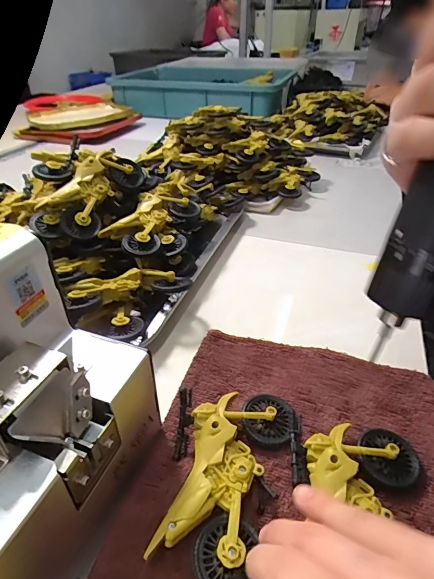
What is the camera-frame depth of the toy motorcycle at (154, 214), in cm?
40.1
